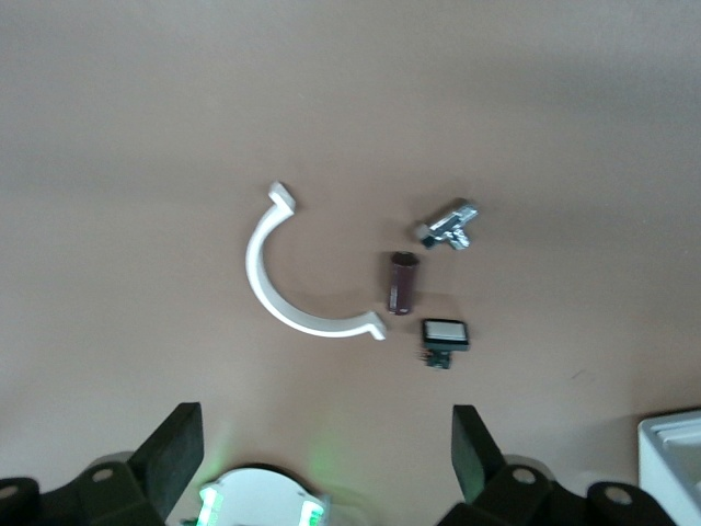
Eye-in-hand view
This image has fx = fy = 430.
What's the depth of the point at 654,116 in this frame? No need to be exact. Use a full sentence.
The distance between the camera and the point at 654,116 comes out to 36 cm.
Check the photo: how much farther is the point at 154,358 than the point at 447,19? No need to be exact. Use a full sentence.
The additional distance from the camera to the point at 154,358, beyond the point at 447,19, is 21 cm.
How far back from the lens is the point at 173,400? No need to be exact. Use a full sentence.
Seen from the camera, the point at 173,400 lies at a depth of 57 cm.
